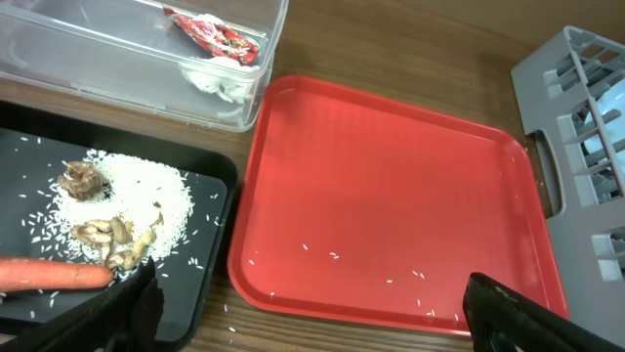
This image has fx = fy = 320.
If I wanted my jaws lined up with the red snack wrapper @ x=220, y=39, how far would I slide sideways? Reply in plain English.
Something like 0.125 m left.
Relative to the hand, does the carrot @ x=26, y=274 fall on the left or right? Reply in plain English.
Pretty sure it's left.
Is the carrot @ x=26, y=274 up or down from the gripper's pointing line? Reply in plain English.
Move down.
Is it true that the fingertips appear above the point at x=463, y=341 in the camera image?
Yes.
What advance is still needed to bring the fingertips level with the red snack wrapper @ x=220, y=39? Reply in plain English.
About 0.394 m.
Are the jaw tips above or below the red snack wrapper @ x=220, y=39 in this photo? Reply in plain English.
The jaw tips appear below the red snack wrapper @ x=220, y=39 in the photo.
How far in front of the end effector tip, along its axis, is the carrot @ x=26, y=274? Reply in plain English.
0.121 m.
